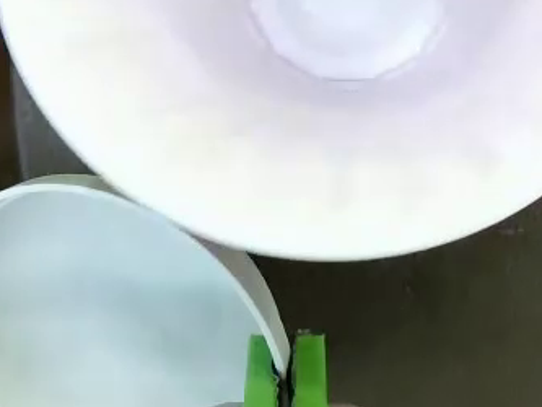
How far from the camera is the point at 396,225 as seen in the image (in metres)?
0.078

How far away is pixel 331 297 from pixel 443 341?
4.4 cm

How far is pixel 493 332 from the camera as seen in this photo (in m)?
0.198

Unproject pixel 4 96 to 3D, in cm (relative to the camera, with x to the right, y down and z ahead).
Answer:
(-9.8, -3.9, 20.0)

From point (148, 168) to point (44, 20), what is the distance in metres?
0.029

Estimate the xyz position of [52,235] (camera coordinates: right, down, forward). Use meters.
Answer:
(-0.063, 0.009, 0.163)

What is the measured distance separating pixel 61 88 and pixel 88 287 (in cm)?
10.1

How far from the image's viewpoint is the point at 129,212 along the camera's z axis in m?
0.156

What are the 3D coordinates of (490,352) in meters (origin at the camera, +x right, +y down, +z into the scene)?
(0.080, 0.054, 0.200)

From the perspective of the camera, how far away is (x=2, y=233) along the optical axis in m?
0.161

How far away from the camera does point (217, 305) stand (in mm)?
165

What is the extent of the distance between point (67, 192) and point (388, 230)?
4.07 inches

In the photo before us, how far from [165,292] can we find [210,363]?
1.06 inches

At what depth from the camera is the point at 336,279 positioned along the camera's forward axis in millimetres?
201

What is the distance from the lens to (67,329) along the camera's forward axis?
0.179 m

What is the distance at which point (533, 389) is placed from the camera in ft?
0.661

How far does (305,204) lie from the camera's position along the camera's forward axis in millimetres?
82

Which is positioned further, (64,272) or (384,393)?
(384,393)
